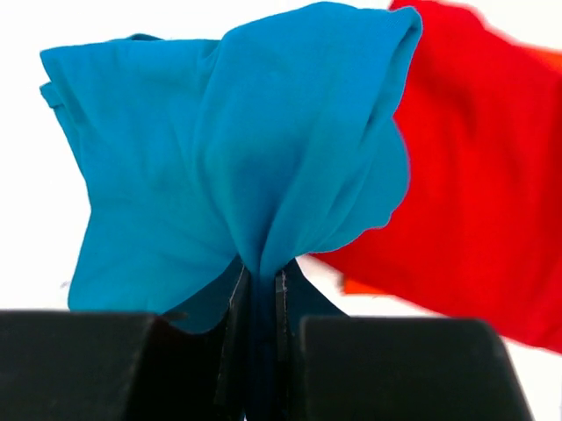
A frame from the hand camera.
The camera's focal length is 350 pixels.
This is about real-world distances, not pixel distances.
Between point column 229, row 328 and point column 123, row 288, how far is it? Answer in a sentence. Between point column 123, row 288 and point column 229, row 328, the distance is 161 mm.
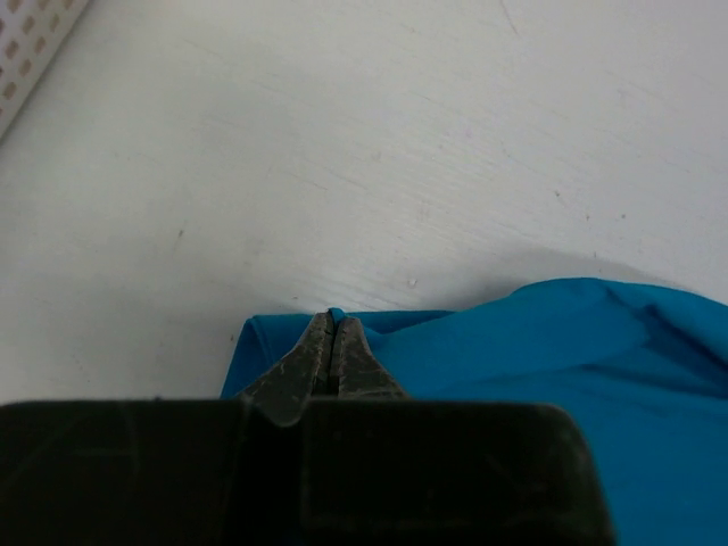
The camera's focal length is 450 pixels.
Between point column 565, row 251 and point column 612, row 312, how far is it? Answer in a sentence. Between point column 612, row 312 and point column 565, row 251, the distance is 35 mm.
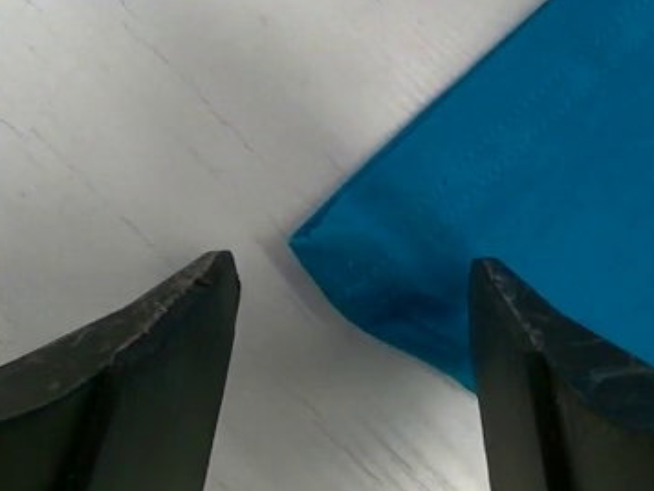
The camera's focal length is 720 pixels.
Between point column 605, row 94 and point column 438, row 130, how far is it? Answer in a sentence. Between point column 438, row 130 and point column 605, row 94, the distance is 38 mm.
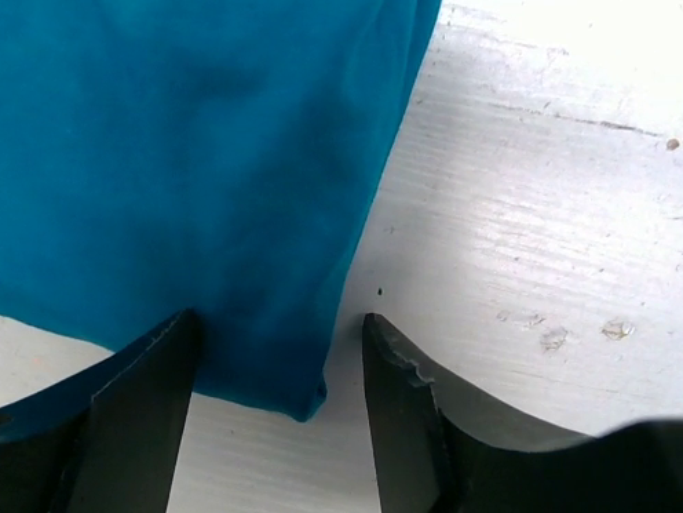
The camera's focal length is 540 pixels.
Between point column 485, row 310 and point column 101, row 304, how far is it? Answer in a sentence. Between point column 101, row 304 and point column 485, row 310, the distance is 107 mm.
